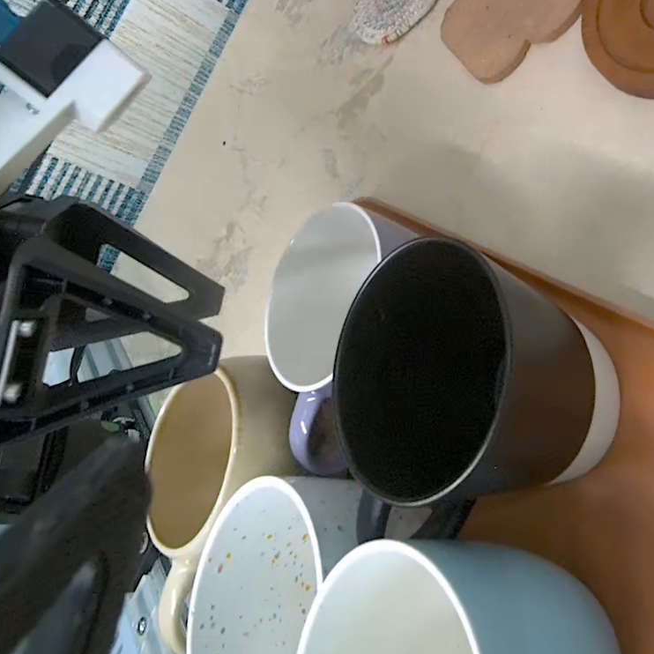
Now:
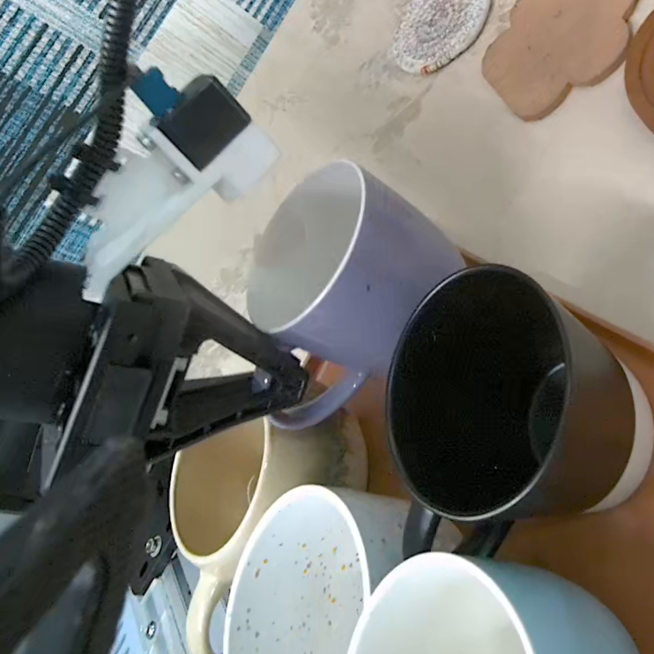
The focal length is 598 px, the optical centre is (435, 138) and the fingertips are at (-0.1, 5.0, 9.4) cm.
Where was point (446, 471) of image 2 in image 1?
[393, 455]
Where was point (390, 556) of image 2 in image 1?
[345, 544]
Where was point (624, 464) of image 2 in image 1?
[585, 432]
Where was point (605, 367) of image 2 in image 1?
[560, 334]
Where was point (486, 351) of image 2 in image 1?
[433, 326]
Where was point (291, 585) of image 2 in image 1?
[258, 577]
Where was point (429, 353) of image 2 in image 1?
[376, 331]
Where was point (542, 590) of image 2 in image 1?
[506, 569]
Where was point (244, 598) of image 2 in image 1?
[207, 595]
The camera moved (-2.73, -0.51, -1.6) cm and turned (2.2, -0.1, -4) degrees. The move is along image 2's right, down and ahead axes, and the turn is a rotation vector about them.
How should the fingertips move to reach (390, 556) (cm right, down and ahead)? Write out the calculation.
In image 1: (345, 544)
Lens distortion: small
Without the rotation = (345, 544) rotated by (-2.2, 0.1, 4) degrees = (314, 571)
Disparity in x = 314 - 390 = -76 px
Pixels from centre = 314 - 435 = -121 px
Depth = (focal length * move right - pixels from centre * move ahead) / disparity = (598 * (-2.73) - (-121) * (-1.6)) / (-76) = (-1632.54 - 193.6) / (-76) = -1826.14 / (-76) = 24.0 cm
Right of the camera ~ -1.8 cm
Down from the camera ~ 15.8 cm
Offset = (right, down, depth) - fingertips = (-1.8, 15.8, 24.0) - (-0.1, 5.0, 9.4) = (-1.7, 10.8, 14.6) cm
Between the fingers? no
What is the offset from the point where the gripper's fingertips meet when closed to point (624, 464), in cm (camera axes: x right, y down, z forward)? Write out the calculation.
In image 1: (585, 432)
Lens distortion: small
Without the rotation = (585, 432) rotated by (-2.2, 0.1, 4) degrees = (567, 471)
Disparity in x = 567 - 624 = -57 px
Pixels from centre = 567 - 435 = 132 px
Depth = (focal length * move right - pixels from centre * move ahead) / disparity = (598 * (-2.73) - 132 * (-1.6)) / (-57) = (-1632.54 - (-211.2)) / (-57) = -1421.34 / (-57) = 24.9 cm
Right of the camera ~ 7.9 cm
Down from the camera ~ 12.7 cm
Offset = (right, down, depth) - fingertips = (7.9, 12.7, 24.9) - (-0.1, 5.0, 9.4) = (8.0, 7.7, 15.5) cm
Between the fingers? no
